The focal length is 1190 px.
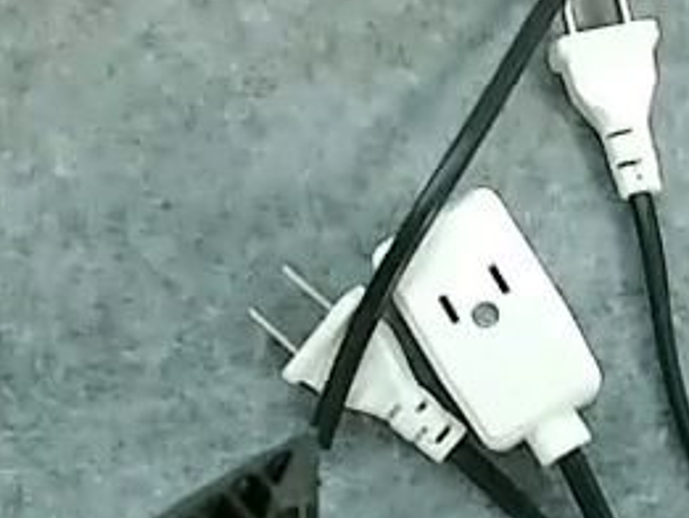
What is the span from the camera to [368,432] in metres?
0.256

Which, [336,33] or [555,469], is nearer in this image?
[555,469]

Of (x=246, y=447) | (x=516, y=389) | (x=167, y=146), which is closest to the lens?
(x=516, y=389)

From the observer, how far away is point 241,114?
0.280 m

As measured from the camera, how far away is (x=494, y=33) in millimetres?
281

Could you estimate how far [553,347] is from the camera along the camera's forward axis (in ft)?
0.781

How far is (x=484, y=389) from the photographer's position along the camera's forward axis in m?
0.237

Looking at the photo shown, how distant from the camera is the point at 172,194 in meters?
0.276

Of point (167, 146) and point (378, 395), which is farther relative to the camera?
point (167, 146)

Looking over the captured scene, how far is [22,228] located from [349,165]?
77mm

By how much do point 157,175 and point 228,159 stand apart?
1.7 cm

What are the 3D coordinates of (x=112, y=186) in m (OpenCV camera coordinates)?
(-0.054, -0.017, 0.278)

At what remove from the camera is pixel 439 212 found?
0.242 m

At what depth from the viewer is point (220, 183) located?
0.905ft

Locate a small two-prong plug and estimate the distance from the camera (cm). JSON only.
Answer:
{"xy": [611, 72], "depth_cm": 26.3}

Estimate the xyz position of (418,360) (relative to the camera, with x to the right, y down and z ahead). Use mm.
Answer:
(16, 22, 252)

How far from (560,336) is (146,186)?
103mm
